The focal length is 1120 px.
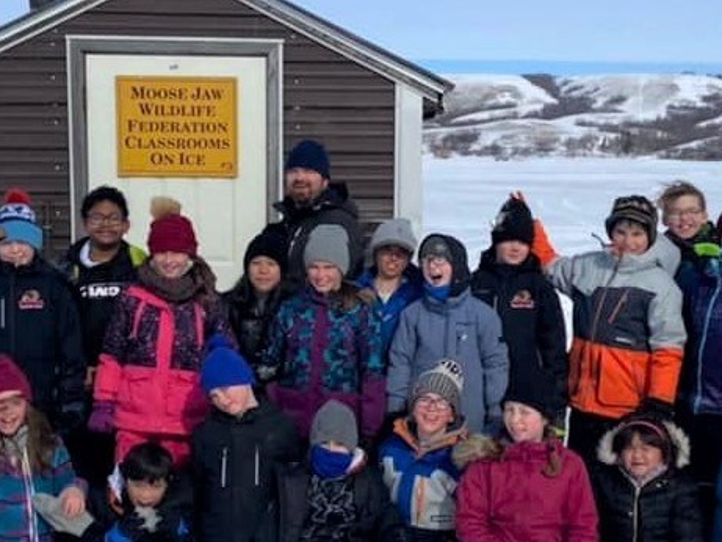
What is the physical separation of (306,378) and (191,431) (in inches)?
21.9

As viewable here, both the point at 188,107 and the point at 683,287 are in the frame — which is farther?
the point at 188,107

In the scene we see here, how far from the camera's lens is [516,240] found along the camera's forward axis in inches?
208

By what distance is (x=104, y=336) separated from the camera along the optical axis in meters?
5.14

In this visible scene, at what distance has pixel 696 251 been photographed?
17.7 ft

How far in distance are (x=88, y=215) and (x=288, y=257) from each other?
99 centimetres

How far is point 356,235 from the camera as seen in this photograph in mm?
5615

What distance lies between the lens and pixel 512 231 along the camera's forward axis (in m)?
5.27

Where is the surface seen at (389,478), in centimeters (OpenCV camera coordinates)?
(12, 87, 475)

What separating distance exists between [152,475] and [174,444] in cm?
39

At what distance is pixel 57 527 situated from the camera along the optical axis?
4.51 metres

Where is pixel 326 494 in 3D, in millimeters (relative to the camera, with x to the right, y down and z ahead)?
(-142, 912, 4604)

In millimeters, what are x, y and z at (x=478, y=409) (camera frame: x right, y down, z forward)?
(514, 612, 5043)

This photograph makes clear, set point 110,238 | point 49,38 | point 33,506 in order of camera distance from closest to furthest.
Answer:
point 33,506 < point 110,238 < point 49,38

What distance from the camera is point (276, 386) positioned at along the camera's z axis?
16.5 ft

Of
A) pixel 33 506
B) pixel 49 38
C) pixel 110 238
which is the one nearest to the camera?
pixel 33 506

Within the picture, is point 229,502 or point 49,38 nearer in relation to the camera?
point 229,502

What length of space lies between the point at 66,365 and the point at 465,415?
1.77 metres

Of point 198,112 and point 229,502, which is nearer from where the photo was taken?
point 229,502

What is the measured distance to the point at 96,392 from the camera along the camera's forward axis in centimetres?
486

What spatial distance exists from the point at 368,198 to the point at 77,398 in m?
5.15

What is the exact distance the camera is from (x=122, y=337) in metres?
4.85

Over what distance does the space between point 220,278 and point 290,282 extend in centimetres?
425
